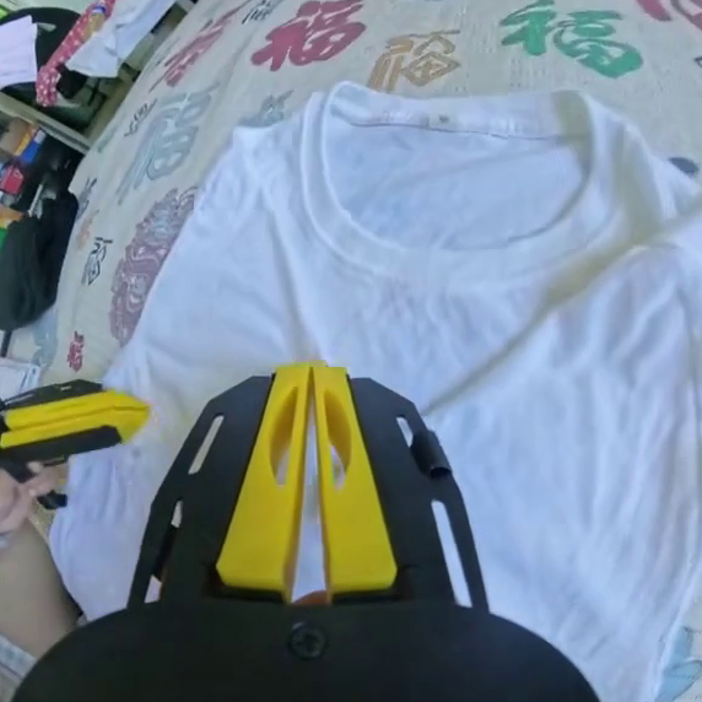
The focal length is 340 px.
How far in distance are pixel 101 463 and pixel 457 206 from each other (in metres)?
0.33

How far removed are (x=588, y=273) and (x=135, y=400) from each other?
11.07 inches

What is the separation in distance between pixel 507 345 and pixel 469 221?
6.1 centimetres

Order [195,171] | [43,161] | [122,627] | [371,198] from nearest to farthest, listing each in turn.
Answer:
1. [122,627]
2. [371,198]
3. [195,171]
4. [43,161]

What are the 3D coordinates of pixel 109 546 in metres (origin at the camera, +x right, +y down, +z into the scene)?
(-0.208, 0.170, 0.222)

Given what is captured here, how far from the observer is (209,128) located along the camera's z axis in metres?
0.26

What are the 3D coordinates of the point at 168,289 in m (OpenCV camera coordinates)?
(-0.136, -0.049, 0.234)

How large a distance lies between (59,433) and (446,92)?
327 millimetres

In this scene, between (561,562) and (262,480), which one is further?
(561,562)

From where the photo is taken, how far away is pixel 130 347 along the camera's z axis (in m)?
0.24

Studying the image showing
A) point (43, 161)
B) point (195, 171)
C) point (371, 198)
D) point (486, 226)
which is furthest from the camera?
point (43, 161)

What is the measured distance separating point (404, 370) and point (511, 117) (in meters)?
0.15

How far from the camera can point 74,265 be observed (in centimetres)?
34.0

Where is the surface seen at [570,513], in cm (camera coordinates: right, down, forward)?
(8.8, 6.2, 11.2)

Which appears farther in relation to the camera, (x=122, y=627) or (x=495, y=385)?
(x=495, y=385)

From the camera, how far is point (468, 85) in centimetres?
16.4

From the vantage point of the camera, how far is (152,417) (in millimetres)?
218

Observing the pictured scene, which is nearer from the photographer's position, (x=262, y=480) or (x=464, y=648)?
(x=464, y=648)

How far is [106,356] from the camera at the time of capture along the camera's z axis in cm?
26.2

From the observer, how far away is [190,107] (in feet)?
0.96

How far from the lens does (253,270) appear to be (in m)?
0.20

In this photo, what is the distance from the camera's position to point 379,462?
8.0 centimetres

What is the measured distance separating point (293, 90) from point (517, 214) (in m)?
0.20
